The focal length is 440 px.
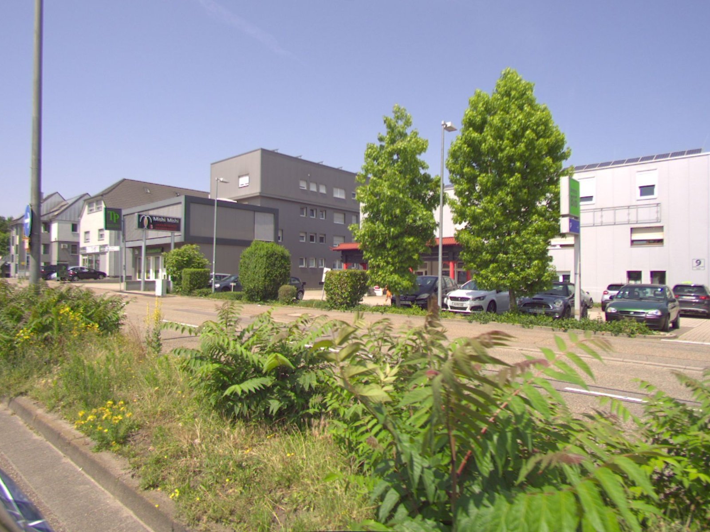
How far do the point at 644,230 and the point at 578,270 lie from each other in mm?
19845

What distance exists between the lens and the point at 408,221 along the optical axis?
15.8 m

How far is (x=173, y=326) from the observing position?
43.1 feet

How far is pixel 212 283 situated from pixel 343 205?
30.6 metres

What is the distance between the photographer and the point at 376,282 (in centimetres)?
1693

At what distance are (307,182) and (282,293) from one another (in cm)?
3086

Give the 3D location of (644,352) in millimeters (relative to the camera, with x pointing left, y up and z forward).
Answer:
(-6266, -1829, 9639)

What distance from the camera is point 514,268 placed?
44.3ft

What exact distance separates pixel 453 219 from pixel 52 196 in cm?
8048

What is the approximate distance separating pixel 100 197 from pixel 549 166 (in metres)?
53.0

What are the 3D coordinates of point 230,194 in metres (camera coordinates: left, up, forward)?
(13.66, 7.61, 48.53)

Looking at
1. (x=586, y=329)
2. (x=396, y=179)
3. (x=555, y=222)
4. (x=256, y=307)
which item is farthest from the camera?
(x=256, y=307)

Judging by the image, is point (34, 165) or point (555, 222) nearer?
point (34, 165)

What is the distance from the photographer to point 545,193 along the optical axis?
43.9ft

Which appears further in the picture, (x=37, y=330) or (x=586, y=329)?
(x=586, y=329)

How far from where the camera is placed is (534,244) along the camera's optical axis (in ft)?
42.6

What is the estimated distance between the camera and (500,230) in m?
13.4

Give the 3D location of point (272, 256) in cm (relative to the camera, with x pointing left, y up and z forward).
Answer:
(402, 45, 2156)

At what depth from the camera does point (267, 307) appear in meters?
21.2

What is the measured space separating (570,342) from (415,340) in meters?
3.80

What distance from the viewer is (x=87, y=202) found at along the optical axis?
5511 centimetres

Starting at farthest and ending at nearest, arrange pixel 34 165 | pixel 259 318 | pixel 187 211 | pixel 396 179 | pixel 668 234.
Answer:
1. pixel 187 211
2. pixel 668 234
3. pixel 259 318
4. pixel 396 179
5. pixel 34 165

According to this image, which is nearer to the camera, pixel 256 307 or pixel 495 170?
pixel 495 170
